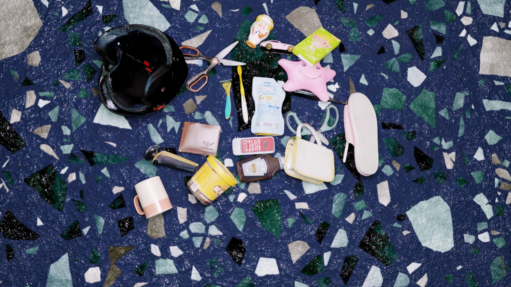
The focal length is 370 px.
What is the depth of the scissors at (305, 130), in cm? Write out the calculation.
Opposite edges: (284, 119), (338, 119)
True size across the view ≈ 17.8 cm
Size in the image = 338 - 284 = 54 px
Distance = focal length · true size / size in the image = 370 · 17.8 / 54 = 122.0 cm
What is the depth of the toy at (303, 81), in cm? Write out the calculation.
Opposite edges: (278, 61), (334, 76)
True size across the view ≈ 18.9 cm
Size in the image = √((334 - 278)² + (76 - 61)²) = 58 px
Distance = focal length · true size / size in the image = 370 · 18.9 / 58 = 120.6 cm
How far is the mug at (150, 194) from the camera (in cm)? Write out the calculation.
Opposite edges: (142, 180), (157, 215)
True size across the view ≈ 11.3 cm
Size in the image = √((157 - 142)² + (215 - 180)²) = 38 px
Distance = focal length · true size / size in the image = 370 · 11.3 / 38 = 110.0 cm
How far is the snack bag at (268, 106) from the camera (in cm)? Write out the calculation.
Opposite edges: (269, 77), (267, 135)
True size across the view ≈ 18.8 cm
Size in the image = √((269 - 267)² + (135 - 77)²) = 58 px
Distance = focal length · true size / size in the image = 370 · 18.8 / 58 = 119.9 cm
